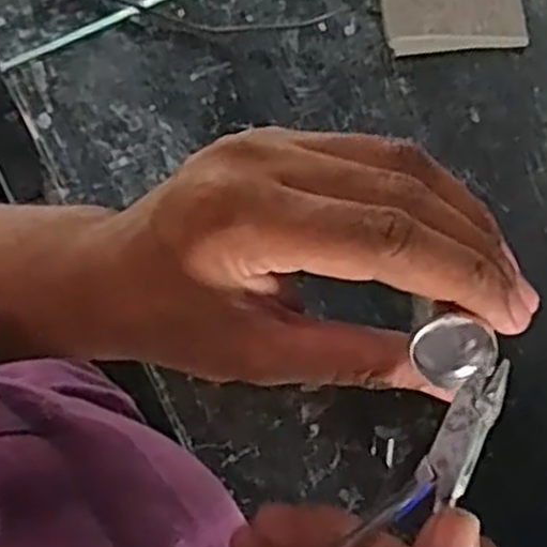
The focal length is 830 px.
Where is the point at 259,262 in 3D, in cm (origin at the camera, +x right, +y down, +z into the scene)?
(-0.3, -0.3, 23.7)

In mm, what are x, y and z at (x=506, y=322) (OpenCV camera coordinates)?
(67, 14, 233)

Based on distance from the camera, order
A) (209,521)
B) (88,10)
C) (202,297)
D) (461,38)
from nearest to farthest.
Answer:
(202,297) < (209,521) < (461,38) < (88,10)

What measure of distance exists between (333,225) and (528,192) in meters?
0.391

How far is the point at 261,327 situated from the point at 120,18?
45.0cm

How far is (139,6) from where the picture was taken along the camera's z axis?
2.124 ft

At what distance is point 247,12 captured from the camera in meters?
0.639

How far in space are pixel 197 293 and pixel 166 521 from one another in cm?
10.4

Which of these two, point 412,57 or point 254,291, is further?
point 412,57

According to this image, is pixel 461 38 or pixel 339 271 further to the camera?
pixel 461 38

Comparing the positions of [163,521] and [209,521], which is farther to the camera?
[209,521]

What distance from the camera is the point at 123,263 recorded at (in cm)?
27.1

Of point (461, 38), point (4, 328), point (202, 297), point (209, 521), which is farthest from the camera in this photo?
point (461, 38)

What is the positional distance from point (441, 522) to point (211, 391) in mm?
354

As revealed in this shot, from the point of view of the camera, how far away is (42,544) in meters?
0.244

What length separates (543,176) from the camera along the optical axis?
0.584m

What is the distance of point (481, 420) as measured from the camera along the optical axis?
229mm

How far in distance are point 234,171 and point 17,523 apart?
4.62 inches

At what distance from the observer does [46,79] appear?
638mm

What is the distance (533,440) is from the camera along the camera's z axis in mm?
534

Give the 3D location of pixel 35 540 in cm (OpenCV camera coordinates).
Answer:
(-6.7, 7.6, 24.3)

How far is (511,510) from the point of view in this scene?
20.90 inches

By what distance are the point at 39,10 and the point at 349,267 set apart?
19.88 inches
